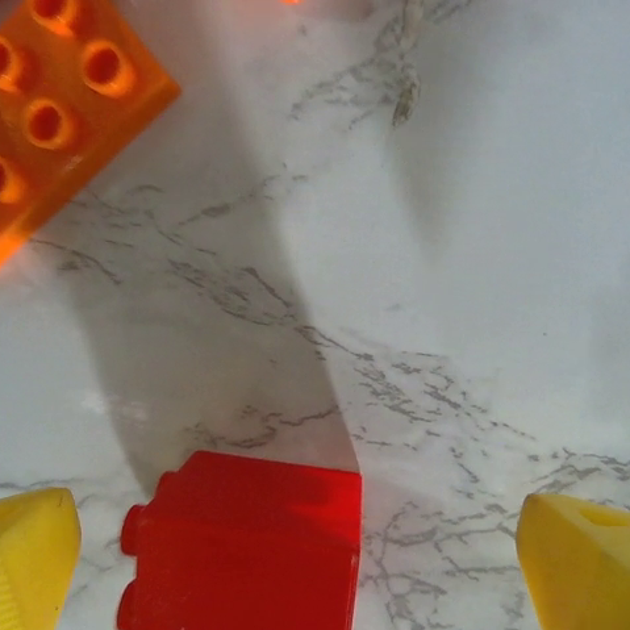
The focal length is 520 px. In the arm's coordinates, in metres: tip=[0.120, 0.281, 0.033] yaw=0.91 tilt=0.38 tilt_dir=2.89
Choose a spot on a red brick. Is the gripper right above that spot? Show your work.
Red brick: pixel (243, 539)
Going straight down, the gripper lands at: (299, 519)
Error right in the image ≈ -0.009 m
Error up in the image ≈ 0.000 m
Image right, in the arm's axes = (cos(yaw), sin(yaw)) = (cos(0.91), sin(0.91)) = (0.614, 0.790)
Image up, in the arm's axes = (-sin(yaw), cos(yaw)) = (-0.790, 0.614)
Move = error right * image right + error up * image up = -0.009 * (0.614, 0.790) + 0.000 * (-0.790, 0.614) = (-0.006, -0.007) m
New position = tip + move = (0.120, 0.281) + (-0.006, -0.007) = (0.114, 0.274) m
Distance to move = sqrt((-0.006)^2 + (-0.007)^2) = 0.009 m
Lined up (within 0.02 m)? 0.009 < 0.02, so yes
